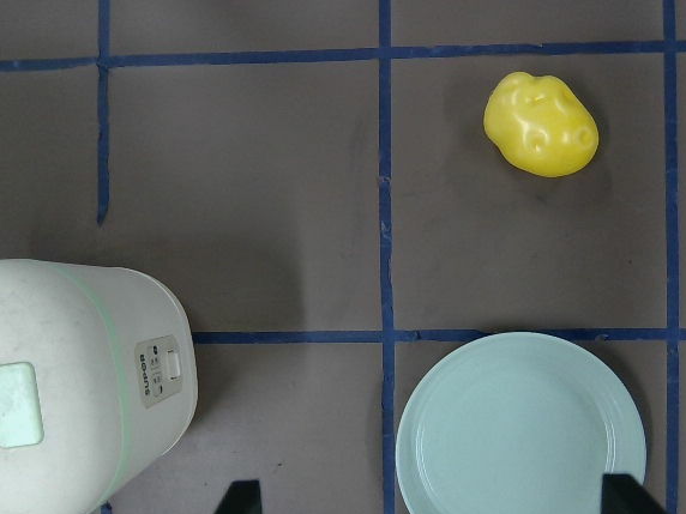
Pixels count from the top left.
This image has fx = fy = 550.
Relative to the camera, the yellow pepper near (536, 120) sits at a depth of 0.426 m.
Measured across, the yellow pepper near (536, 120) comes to 0.091 m.
